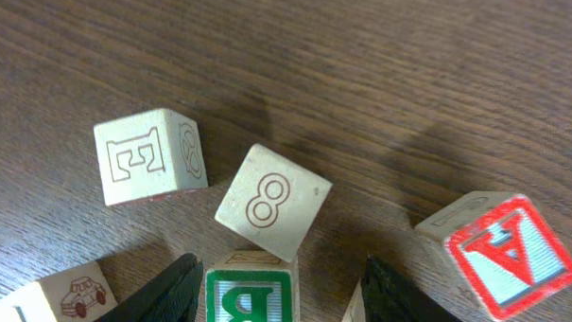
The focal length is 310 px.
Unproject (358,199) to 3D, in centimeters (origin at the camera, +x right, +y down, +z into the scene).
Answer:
(3.1, 1.6, 13.2)

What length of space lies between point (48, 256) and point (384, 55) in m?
0.18

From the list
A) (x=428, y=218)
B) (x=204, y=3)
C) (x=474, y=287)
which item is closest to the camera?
(x=474, y=287)

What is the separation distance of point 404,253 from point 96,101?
15.8 centimetres

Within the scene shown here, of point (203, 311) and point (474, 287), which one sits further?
point (203, 311)

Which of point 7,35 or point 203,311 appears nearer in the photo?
point 203,311

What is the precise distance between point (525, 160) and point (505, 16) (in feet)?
0.20

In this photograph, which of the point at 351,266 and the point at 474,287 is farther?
the point at 351,266

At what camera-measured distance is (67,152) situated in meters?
0.15

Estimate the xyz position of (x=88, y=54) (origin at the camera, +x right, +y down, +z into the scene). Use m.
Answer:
(-0.099, -0.053, 0.149)

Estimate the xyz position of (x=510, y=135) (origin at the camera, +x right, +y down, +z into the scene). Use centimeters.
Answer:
(9.4, -1.1, 12.9)

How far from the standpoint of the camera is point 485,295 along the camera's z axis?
0.10 metres

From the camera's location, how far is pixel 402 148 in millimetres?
132

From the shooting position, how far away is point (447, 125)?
13.1 cm

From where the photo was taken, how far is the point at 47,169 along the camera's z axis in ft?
0.48

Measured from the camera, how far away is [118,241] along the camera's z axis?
140 millimetres

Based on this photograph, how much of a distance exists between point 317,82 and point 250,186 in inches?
2.37

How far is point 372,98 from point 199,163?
0.08 meters

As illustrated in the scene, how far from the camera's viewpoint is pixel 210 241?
0.14 meters

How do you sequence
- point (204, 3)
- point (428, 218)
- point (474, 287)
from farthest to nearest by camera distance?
1. point (204, 3)
2. point (428, 218)
3. point (474, 287)

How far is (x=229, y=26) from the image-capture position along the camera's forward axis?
0.14m

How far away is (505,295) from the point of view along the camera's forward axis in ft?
0.31

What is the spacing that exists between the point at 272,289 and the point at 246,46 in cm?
10.5
